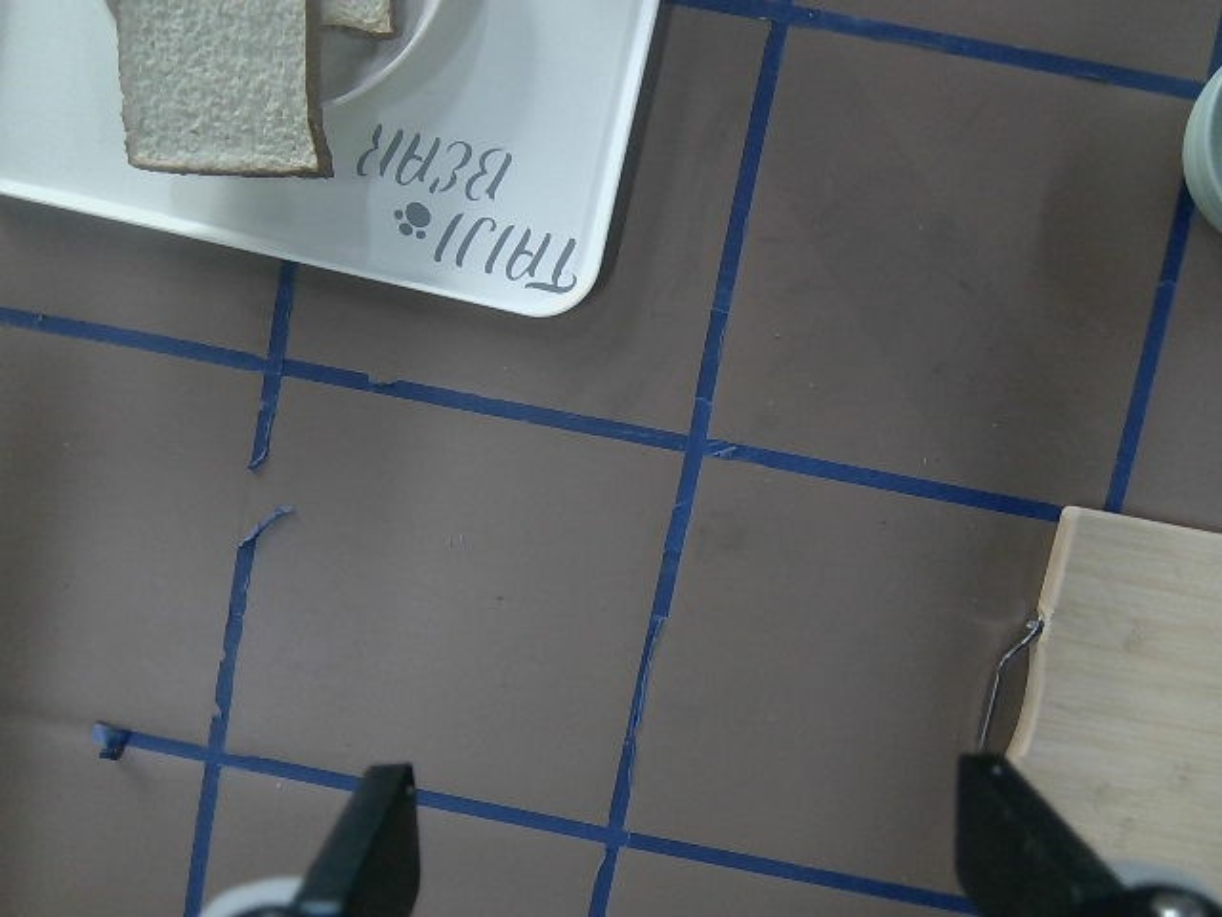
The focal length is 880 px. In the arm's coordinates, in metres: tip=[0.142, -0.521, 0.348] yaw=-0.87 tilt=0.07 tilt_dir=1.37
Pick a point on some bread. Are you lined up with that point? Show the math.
Bread: pixel (218, 75)
Where the gripper would land: (663, 534)
Error right in the picture ≈ -0.210 m
Error up in the picture ≈ 0.236 m
Picture right, in the arm's axes = (cos(yaw), sin(yaw)) = (cos(-0.87), sin(-0.87)) = (0.645, -0.764)
Picture up, in the arm's axes = (-sin(yaw), cos(yaw)) = (0.764, 0.645)
Move = error right × picture right + error up × picture up = -0.210 × (0.645, -0.764) + 0.236 × (0.764, 0.645) = (0.045, 0.313) m
Goal = tip + move = (0.142, -0.521) + (0.045, 0.313) = (0.187, -0.208) m
Distance to move = √(0.045² + 0.313²) = 0.316 m
Lined up (within 0.02 m)? 0.316 ≥ 0.02, so no
